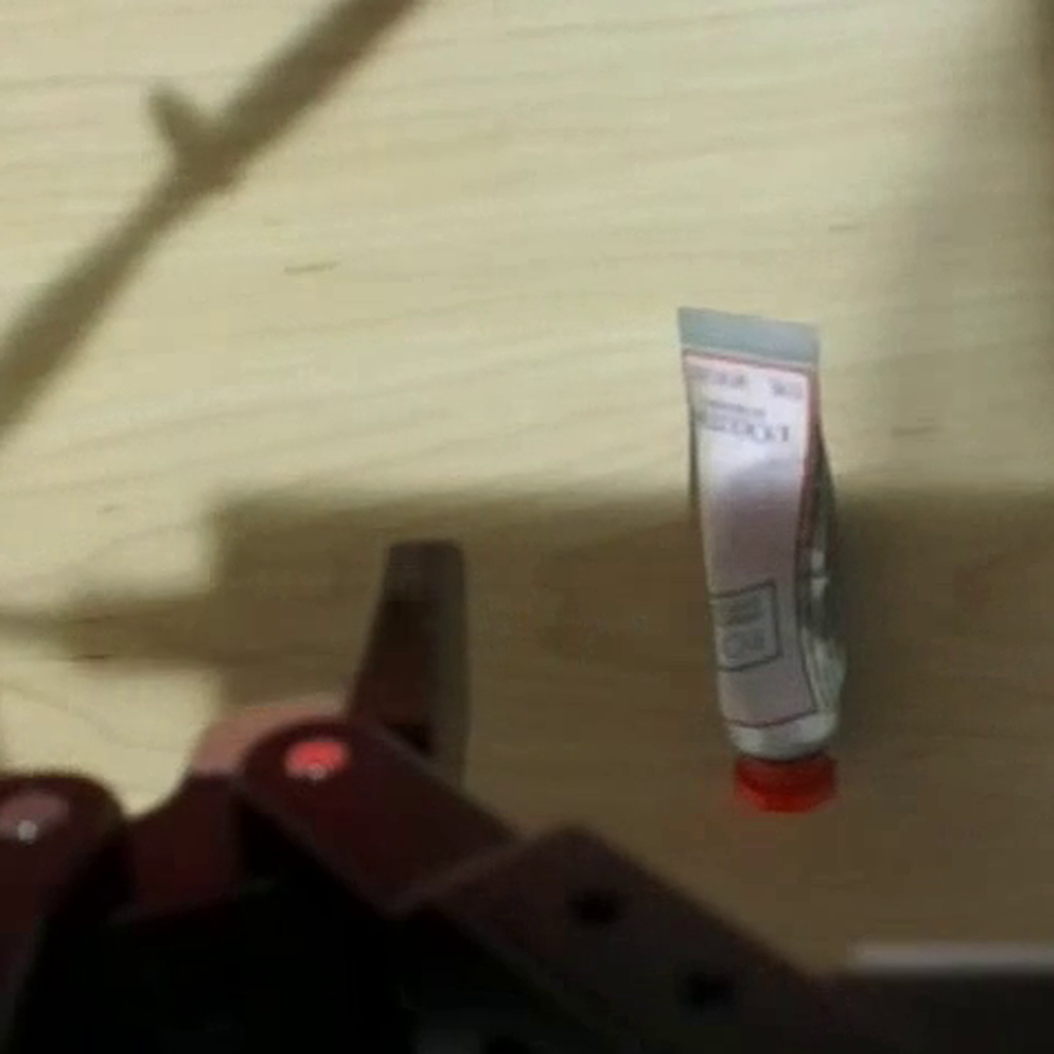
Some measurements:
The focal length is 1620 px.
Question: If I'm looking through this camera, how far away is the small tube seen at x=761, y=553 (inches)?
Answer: 9.6 inches

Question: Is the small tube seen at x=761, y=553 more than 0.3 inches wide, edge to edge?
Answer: yes

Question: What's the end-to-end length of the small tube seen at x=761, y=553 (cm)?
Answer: 8.2 centimeters

